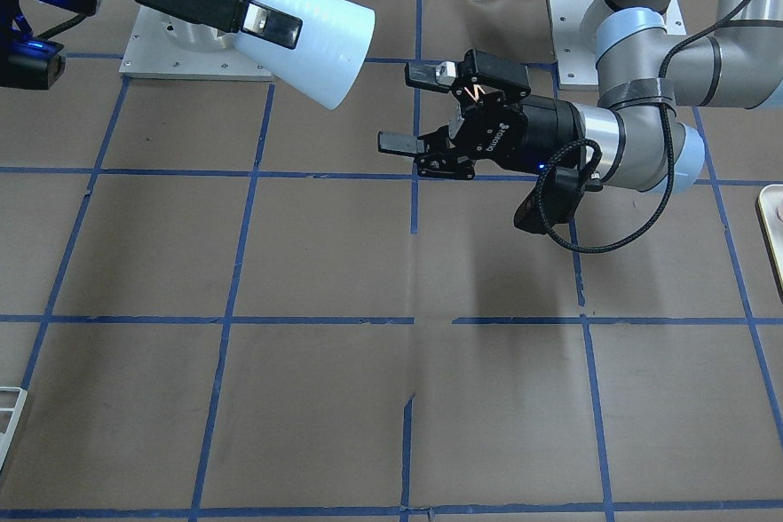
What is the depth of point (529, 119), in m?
0.56
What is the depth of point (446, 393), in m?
0.80
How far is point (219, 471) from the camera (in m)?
0.74
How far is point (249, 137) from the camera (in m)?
0.99
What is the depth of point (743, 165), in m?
1.01
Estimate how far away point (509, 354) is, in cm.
83.5
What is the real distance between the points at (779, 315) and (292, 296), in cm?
68.9
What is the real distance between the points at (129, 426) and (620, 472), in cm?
61.2
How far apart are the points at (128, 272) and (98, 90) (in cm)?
36.0
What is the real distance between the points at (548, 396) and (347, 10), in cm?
55.5
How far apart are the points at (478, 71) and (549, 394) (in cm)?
47.3
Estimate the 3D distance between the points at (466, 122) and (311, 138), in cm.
50.7
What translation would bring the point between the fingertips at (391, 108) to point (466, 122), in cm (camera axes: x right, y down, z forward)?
6.6, 1.0, 0.9
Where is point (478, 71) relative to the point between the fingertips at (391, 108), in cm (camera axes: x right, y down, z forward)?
7.5, -2.1, -4.6
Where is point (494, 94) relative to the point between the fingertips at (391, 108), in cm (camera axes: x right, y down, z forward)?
9.2, -1.4, 0.5
